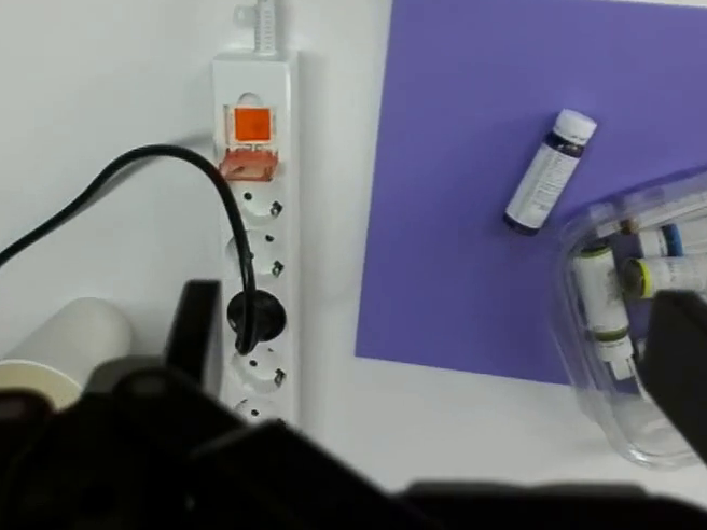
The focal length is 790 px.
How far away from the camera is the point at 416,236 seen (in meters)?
0.541

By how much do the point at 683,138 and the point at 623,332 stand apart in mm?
128

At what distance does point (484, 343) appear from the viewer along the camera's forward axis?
57.4cm

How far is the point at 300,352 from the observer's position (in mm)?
589

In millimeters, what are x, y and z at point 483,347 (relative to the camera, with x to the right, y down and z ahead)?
(91, 58, 576)

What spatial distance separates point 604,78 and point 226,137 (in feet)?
0.758

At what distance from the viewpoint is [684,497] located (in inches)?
24.45

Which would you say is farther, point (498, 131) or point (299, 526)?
point (498, 131)

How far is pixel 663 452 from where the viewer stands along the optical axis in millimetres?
587

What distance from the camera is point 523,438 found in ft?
2.002

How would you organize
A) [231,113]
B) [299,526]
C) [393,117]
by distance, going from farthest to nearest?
1. [393,117]
2. [231,113]
3. [299,526]

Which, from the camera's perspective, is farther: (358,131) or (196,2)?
(358,131)

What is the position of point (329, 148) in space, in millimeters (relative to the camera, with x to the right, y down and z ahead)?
(-16, -77, 516)

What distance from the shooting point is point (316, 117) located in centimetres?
50.7

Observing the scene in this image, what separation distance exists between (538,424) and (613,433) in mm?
52

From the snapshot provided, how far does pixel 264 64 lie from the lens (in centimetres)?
45.9

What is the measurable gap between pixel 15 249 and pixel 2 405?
1.645 ft

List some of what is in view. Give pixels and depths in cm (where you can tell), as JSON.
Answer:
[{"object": "clear red cover", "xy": [249, 165]}, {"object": "black plug", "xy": [267, 317], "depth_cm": 53.0}]
